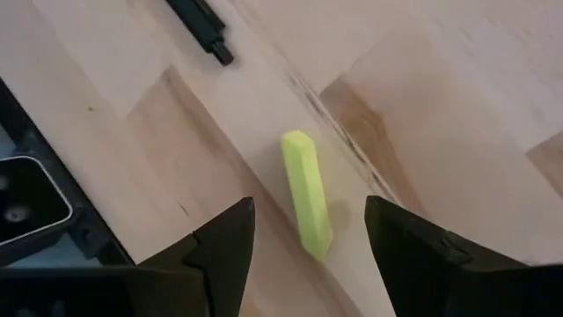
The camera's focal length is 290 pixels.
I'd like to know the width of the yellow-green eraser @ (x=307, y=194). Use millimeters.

13 mm

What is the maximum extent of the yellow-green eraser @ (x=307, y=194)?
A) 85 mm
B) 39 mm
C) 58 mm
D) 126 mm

C

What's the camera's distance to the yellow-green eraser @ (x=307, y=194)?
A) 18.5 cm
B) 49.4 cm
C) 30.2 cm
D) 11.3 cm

D

